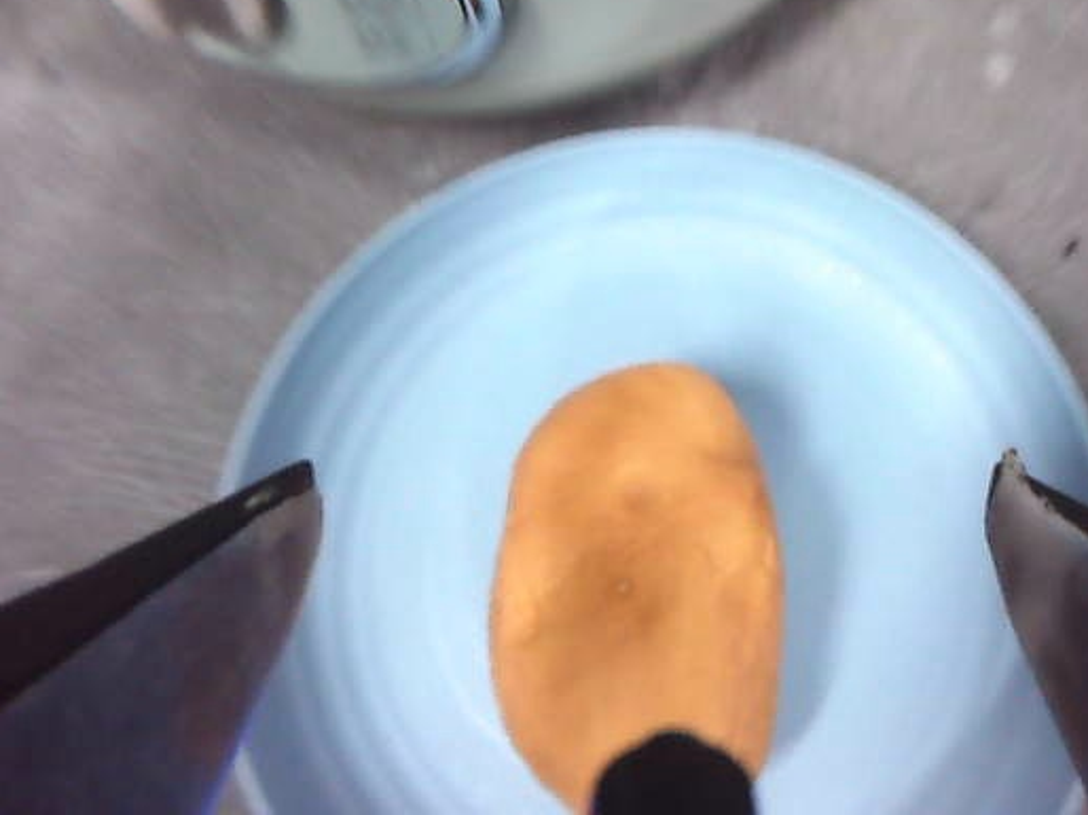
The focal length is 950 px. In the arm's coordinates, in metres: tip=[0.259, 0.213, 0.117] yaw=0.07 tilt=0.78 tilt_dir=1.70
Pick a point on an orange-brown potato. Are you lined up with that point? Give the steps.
Orange-brown potato: at (638, 576)
Where the gripper would land if it went straight down: (668, 545)
Gap right in the image ~ -0.005 m
Gap up in the image ~ -0.006 m
Image right, in the arm's axes = (cos(yaw), sin(yaw)) = (cos(0.07), sin(0.07)) = (0.998, 0.070)
Image up, in the arm's axes = (-sin(yaw), cos(yaw)) = (-0.070, 0.998)
Move = gap right * image right + gap up * image up = -0.005 * (0.998, 0.070) + (-0.006) * (-0.070, 0.998) = (-0.005, -0.006) m
Target = tip + move = (0.259, 0.213) + (-0.005, -0.006) = (0.254, 0.207) m
Length of the move = sqrt((-0.005)**2 + (-0.006)**2) = 0.008 m
Lined up (within 0.02 m)? 0.008 < 0.02, so yes
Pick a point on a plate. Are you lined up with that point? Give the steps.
Plate: at (883, 365)
Where the gripper would land if it went straight down: (668, 545)
Gap right in the image ~ 0.052 m
Gap up in the image ~ 0.054 m
Image right, in the arm's axes = (cos(yaw), sin(yaw)) = (cos(0.07), sin(0.07)) = (0.998, 0.070)
Image up, in the arm's axes = (-sin(yaw), cos(yaw)) = (-0.070, 0.998)
Move = gap right * image right + gap up * image up = 0.052 * (0.998, 0.070) + 0.054 * (-0.070, 0.998) = (0.048, 0.058) m
Target = tip + move = (0.259, 0.213) + (0.048, 0.058) = (0.307, 0.271) m
Length of the move = sqrt(0.048**2 + 0.058**2) = 0.075 m
Lined up (within 0.02 m)? 0.075 >= 0.02, so no
